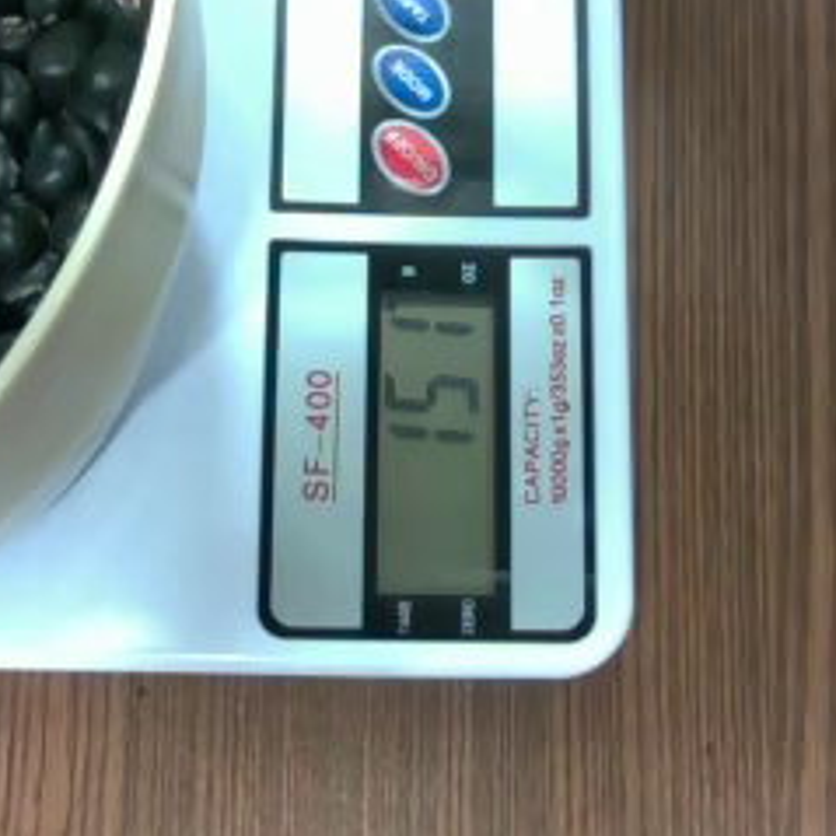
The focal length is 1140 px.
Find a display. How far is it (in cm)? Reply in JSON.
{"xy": [438, 330], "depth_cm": 19.5}
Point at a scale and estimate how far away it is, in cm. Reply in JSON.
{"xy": [344, 512], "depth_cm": 19.0}
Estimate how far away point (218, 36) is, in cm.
20.2
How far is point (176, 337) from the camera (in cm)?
19.4
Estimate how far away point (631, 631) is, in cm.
20.3
